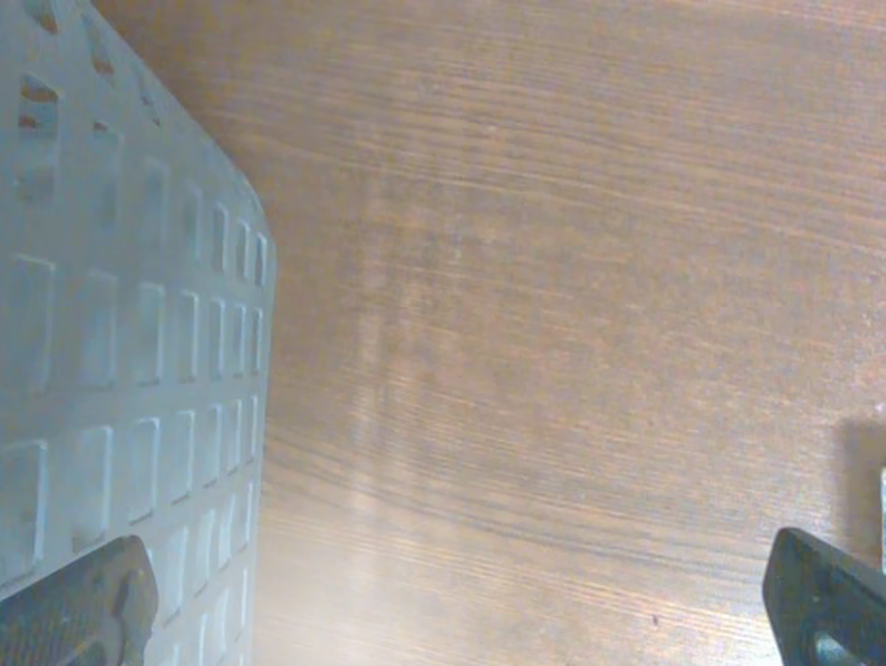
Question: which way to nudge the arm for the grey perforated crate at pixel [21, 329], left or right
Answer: left

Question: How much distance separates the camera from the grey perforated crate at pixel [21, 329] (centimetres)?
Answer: about 11.7 cm

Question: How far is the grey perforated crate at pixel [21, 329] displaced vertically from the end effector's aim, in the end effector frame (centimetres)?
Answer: 2.4 cm up

